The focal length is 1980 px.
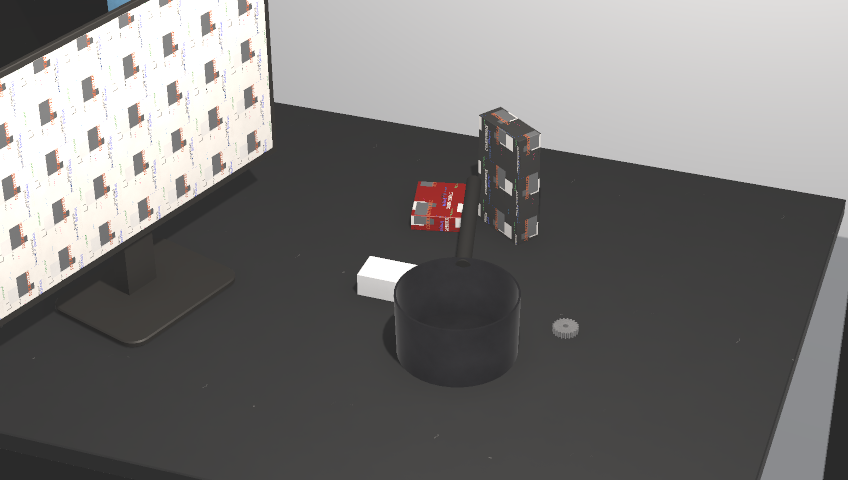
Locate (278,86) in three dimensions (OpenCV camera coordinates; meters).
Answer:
(-0.250, -0.264, 3.408)

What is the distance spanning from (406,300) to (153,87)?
1.466ft

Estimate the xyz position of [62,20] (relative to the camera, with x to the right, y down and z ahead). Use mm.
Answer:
(-939, -570, 5155)

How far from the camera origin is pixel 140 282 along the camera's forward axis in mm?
2805

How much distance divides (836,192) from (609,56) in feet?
1.380

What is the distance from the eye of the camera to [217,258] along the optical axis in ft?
9.475

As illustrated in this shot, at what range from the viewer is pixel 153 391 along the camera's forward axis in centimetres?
262.9

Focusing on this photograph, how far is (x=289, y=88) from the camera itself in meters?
3.403

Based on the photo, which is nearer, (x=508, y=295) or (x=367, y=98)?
(x=508, y=295)

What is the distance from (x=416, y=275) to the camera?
8.873 ft

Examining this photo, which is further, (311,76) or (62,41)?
(311,76)

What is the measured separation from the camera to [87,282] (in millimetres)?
2822

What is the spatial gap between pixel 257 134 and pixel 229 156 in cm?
6.2

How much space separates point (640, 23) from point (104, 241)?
3.088 feet

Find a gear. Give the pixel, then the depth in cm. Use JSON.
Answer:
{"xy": [565, 328], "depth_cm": 272.4}

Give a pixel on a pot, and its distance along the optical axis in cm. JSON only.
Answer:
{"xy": [458, 306], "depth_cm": 275.7}

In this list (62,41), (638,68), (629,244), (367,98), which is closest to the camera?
(62,41)

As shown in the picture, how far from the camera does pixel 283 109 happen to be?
3.245 metres

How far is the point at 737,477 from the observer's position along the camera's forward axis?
2.476 m
